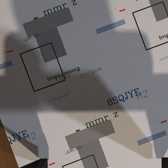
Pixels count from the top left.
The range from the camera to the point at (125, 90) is fifteen centimetres.
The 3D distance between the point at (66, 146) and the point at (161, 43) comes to eleven centimetres.
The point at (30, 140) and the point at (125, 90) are eight centimetres apart.
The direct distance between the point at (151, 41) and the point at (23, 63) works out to ten centimetres.
